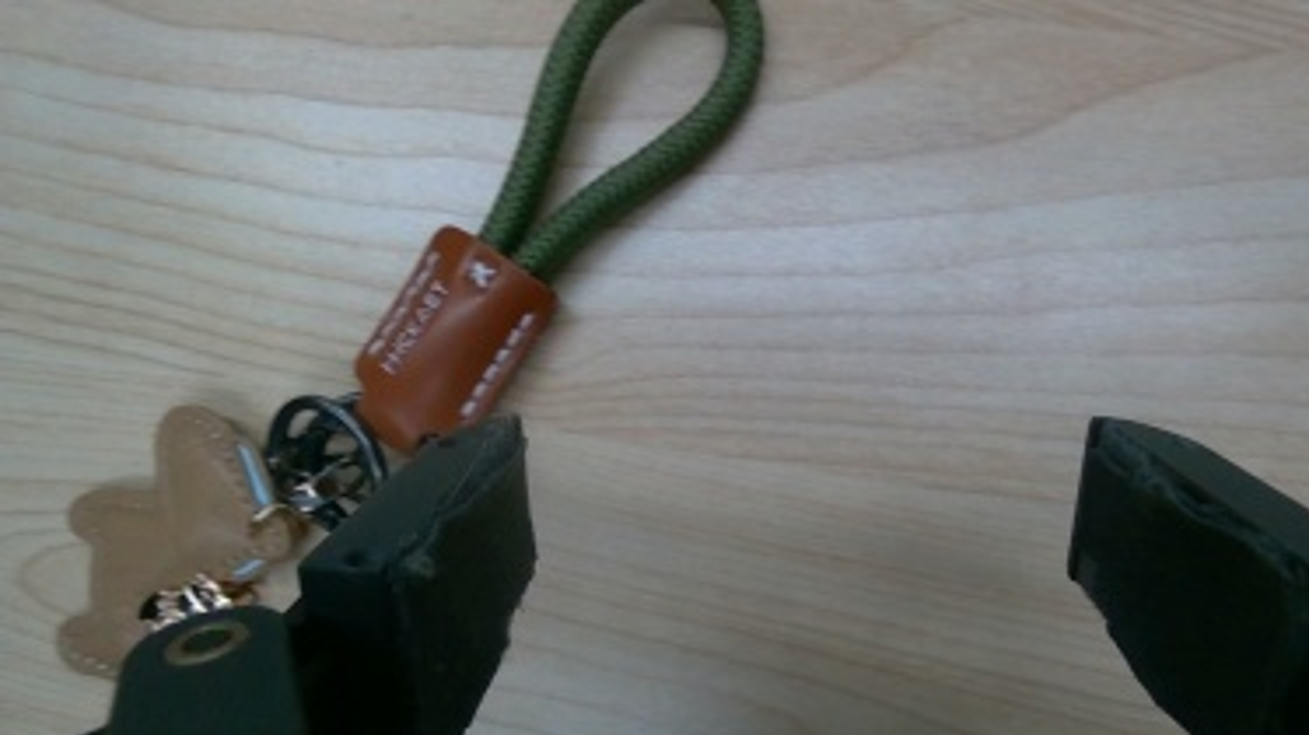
Would light from a torch held at the corded keychain at <187, 537> have to travel right or left across the picture to reach the orange leather tag at <470, 309>? Answer: right
Tap the orange leather tag at <470, 309> on its right side, camera view. Does the orange leather tag at <470, 309> end up farther or closer, relative to the corded keychain at <187, 537>? Answer: closer
